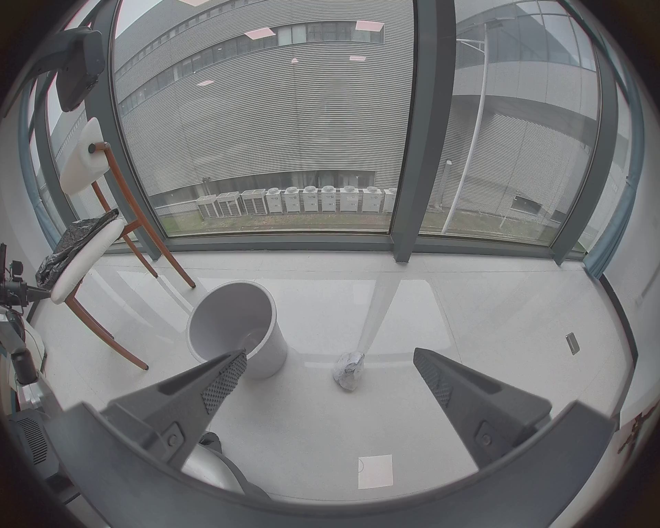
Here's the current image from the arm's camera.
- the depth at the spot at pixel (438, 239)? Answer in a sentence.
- The spot at pixel (438, 239) sits 84.0 centimetres from the camera.
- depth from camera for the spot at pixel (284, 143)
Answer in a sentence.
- The z-distance from the camera to the spot at pixel (284, 143) is 59.3 centimetres.
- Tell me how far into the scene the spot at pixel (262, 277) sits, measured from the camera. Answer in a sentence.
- From the viewpoint of this photo, the spot at pixel (262, 277) is 75.3 centimetres away.
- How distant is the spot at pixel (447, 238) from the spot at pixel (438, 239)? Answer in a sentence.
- The actual distance between the spot at pixel (438, 239) and the spot at pixel (447, 238) is close to 6.2 centimetres.
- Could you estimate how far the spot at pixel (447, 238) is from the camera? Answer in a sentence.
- The spot at pixel (447, 238) sits 84.7 centimetres from the camera.
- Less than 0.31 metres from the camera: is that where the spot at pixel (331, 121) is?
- No.
